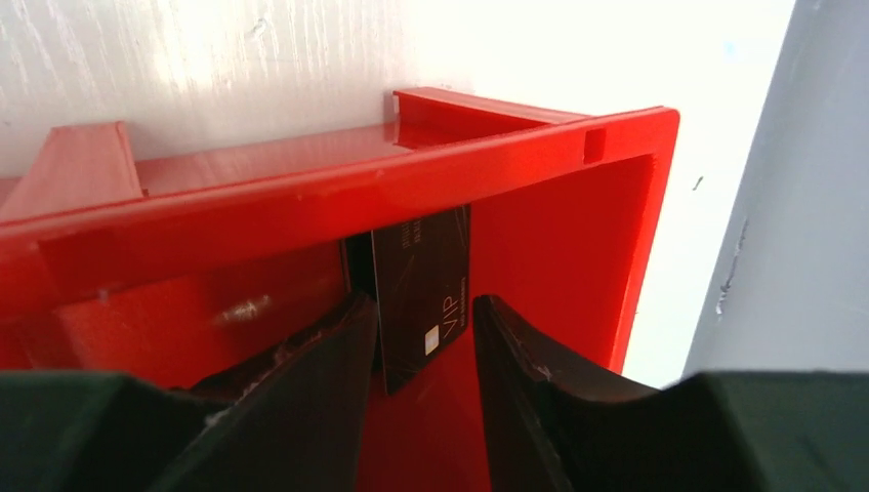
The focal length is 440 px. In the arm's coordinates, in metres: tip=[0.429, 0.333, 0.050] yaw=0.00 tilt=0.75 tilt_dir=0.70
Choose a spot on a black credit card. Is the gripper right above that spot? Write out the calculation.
Black credit card: at (420, 261)
Where the gripper would land: (407, 286)
Offset right in the picture ≈ 0.007 m
Offset up in the picture ≈ 0.007 m
Picture right, in the arm's axes = (cos(yaw), sin(yaw)) = (cos(0.00), sin(0.00)) = (1.000, 0.000)
Picture up, in the arm's axes = (-sin(yaw), cos(yaw)) = (0.000, 1.000)
Move = offset right × picture right + offset up × picture up = 0.007 × (1.000, 0.000) + 0.007 × (0.000, 1.000) = (0.007, 0.007) m
New position = tip + move = (0.429, 0.333) + (0.007, 0.007) = (0.436, 0.340) m
Length of the move = √(0.007² + 0.007²) = 0.010 m
Lined up (within 0.02 m)? 0.010 < 0.02, so yes
